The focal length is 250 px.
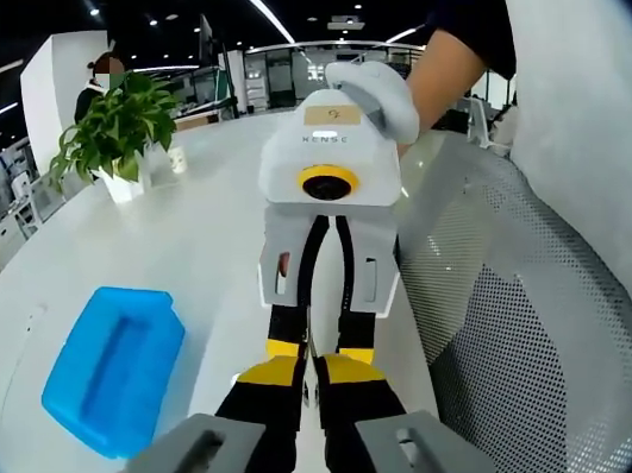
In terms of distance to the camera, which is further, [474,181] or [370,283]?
[474,181]

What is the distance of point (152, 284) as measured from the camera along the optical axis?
0.286 m

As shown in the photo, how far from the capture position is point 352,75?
0.348 feet

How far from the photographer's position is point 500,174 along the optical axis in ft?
0.623

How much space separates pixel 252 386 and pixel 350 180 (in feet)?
0.305

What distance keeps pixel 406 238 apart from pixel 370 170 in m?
0.238

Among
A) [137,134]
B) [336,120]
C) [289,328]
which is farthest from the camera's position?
[137,134]

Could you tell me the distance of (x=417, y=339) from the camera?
8.17 inches

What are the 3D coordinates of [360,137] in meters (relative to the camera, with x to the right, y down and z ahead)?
(0.019, -0.042, 0.099)

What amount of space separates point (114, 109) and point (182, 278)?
1.462 feet

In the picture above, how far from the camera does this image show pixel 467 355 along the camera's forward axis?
0.179 m

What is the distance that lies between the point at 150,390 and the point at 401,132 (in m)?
0.259

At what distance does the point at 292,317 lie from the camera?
14.5 centimetres

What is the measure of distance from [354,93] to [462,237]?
0.642 feet

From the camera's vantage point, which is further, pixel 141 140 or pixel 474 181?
pixel 141 140

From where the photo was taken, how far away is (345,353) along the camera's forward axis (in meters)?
0.134

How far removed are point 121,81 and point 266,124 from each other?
86.4 cm

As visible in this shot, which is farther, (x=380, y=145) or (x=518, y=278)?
(x=518, y=278)

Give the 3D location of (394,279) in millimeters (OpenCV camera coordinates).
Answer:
(47, 26, 144)

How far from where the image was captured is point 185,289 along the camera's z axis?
27.8cm

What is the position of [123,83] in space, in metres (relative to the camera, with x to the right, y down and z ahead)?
(-0.471, -0.386, 0.396)

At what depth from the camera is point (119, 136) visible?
36.9 cm

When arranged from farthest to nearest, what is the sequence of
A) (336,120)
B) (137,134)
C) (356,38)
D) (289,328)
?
(356,38)
(137,134)
(289,328)
(336,120)
